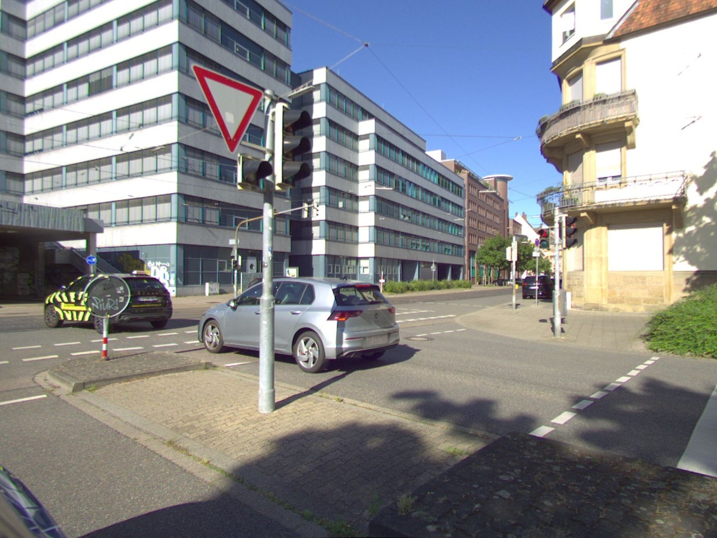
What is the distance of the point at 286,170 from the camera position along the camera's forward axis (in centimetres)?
458

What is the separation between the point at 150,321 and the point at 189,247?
82.0 ft

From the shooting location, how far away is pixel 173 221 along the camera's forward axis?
112 ft

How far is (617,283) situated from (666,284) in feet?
5.52

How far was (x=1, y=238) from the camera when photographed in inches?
1431

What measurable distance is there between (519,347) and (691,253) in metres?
11.0

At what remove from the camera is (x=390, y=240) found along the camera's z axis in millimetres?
59488

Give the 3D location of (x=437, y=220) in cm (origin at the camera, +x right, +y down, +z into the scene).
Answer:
(1336, -790, 7541)

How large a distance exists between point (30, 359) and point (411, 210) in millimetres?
59642

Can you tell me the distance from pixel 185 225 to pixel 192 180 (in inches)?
140

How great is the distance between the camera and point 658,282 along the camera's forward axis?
17.1m

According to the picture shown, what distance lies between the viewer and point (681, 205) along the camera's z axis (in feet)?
53.2

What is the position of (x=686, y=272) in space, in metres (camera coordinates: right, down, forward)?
(12.30, 0.13, 16.47)

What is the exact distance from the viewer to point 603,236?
18.4 metres

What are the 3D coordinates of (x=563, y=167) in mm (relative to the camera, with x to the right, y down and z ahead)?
(10245, -4949, 22068)

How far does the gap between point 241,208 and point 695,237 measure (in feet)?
110

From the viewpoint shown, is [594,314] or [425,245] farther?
[425,245]

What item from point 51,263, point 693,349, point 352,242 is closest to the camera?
point 693,349

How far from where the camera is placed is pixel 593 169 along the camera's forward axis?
18875 mm

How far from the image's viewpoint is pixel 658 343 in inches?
380

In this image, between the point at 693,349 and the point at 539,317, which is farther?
the point at 539,317

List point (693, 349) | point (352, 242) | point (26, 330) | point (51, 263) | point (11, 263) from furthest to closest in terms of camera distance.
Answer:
1. point (352, 242)
2. point (11, 263)
3. point (51, 263)
4. point (26, 330)
5. point (693, 349)
